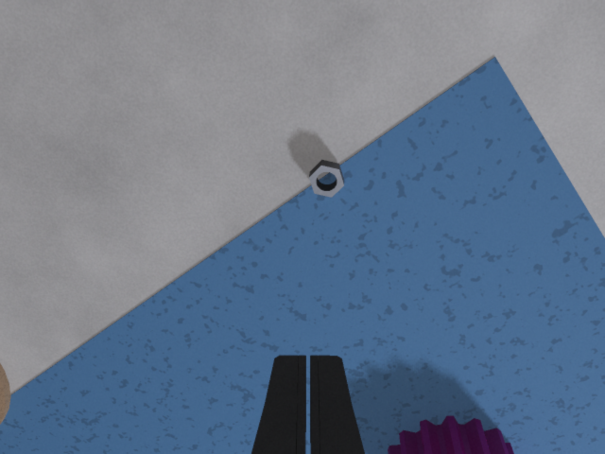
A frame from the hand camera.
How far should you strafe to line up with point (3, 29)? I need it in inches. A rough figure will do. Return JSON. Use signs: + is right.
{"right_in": -3}
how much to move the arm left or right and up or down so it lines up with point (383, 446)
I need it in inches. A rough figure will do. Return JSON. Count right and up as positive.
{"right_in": 1, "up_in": -4}
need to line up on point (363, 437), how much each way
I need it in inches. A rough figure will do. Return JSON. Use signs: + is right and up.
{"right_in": 1, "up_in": -4}
